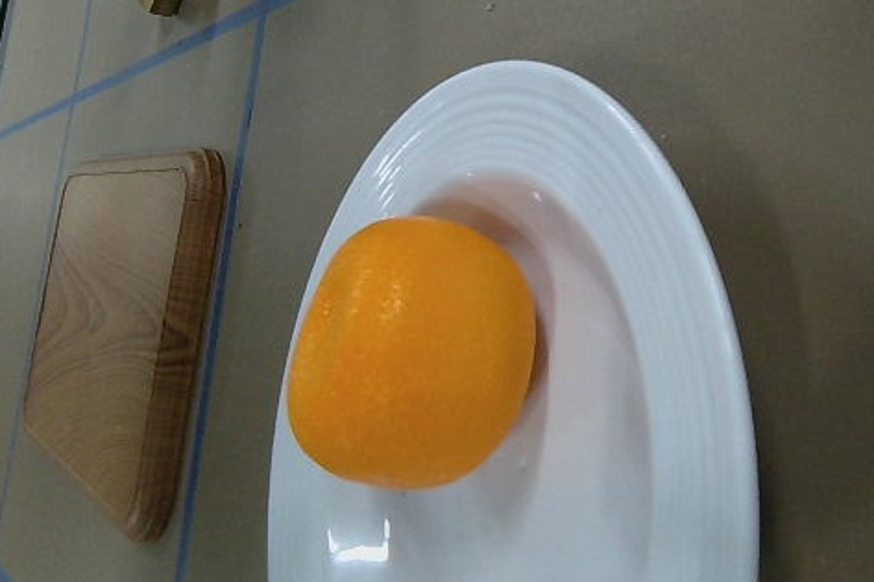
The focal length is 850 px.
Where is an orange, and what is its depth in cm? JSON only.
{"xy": [411, 374], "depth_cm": 21.6}
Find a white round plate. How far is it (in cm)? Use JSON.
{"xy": [603, 533], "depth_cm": 21.5}
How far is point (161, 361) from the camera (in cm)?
45.6
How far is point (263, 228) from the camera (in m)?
0.424
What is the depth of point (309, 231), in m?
0.387
